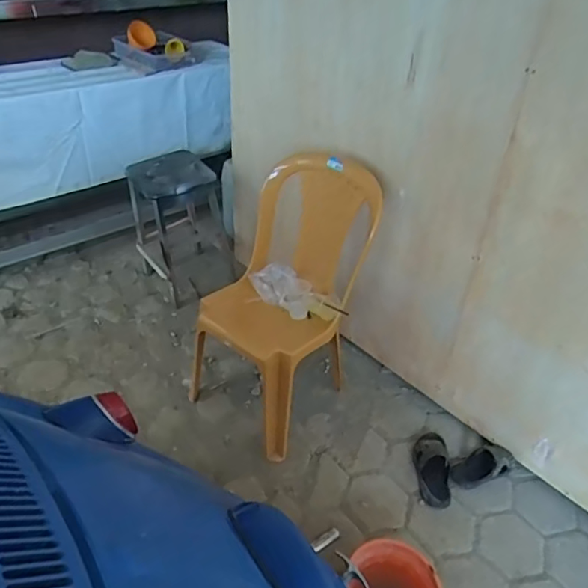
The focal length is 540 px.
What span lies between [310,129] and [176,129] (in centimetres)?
89.0

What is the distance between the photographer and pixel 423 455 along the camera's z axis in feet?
5.785

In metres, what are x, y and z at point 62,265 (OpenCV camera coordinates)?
(-1.065, -0.129, 2.498)

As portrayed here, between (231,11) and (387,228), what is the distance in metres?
0.940

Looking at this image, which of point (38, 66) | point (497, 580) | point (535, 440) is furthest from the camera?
point (38, 66)

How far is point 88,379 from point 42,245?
843mm

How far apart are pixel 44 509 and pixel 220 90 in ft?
7.260

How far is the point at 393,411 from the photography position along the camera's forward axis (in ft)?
6.472

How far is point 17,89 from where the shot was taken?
2.053 meters

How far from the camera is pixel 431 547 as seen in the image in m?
1.552

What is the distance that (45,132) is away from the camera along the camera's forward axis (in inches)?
82.75

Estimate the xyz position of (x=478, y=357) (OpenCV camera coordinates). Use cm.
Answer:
(58.3, 20.2, 171.7)

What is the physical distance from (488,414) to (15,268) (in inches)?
81.60

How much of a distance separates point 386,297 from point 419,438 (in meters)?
0.502

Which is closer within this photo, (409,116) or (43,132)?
(409,116)

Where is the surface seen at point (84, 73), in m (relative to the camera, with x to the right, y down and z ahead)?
(-0.841, -0.886, 2.184)

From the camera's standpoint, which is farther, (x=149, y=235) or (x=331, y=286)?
(x=149, y=235)

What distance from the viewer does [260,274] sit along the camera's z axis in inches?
71.72

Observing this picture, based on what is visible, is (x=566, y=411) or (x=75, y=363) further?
(x=75, y=363)

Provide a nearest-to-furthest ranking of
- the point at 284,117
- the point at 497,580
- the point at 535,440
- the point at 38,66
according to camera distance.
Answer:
the point at 497,580 < the point at 535,440 < the point at 284,117 < the point at 38,66

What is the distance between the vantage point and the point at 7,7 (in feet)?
7.401

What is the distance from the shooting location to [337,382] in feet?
6.722

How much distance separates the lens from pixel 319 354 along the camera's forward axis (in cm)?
208.7
